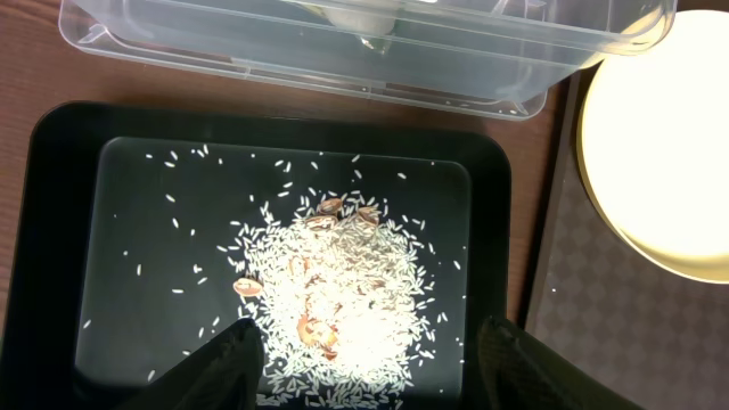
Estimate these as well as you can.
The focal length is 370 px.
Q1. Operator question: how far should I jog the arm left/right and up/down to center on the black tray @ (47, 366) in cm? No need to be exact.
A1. 19 left / 11 down

